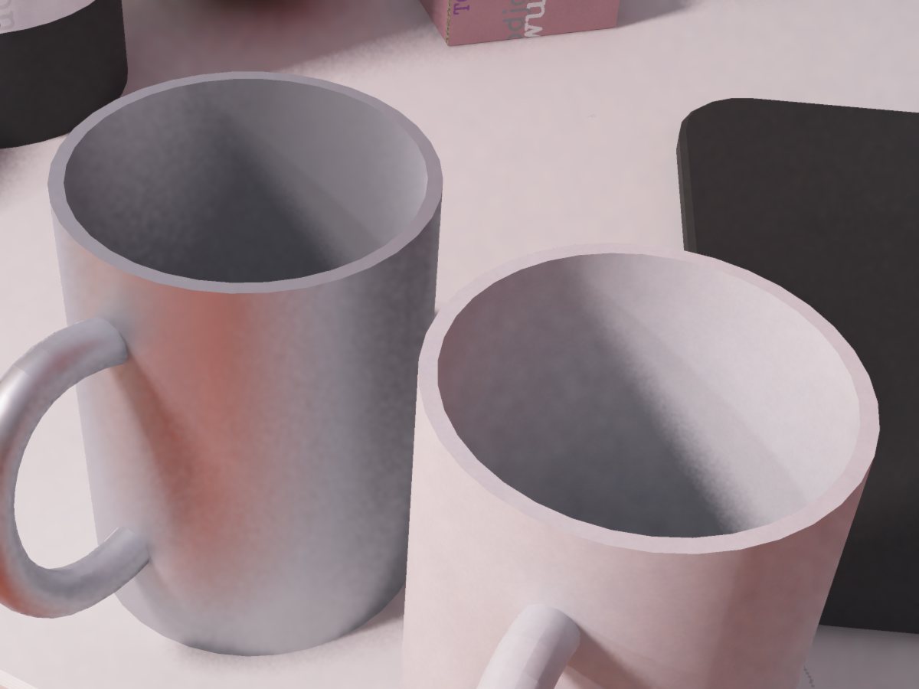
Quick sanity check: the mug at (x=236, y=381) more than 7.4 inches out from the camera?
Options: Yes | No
Yes
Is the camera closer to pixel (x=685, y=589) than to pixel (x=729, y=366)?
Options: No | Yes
Yes
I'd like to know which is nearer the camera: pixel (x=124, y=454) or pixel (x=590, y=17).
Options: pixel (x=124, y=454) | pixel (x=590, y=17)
pixel (x=124, y=454)
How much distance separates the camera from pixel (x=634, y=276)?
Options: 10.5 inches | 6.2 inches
10.5 inches
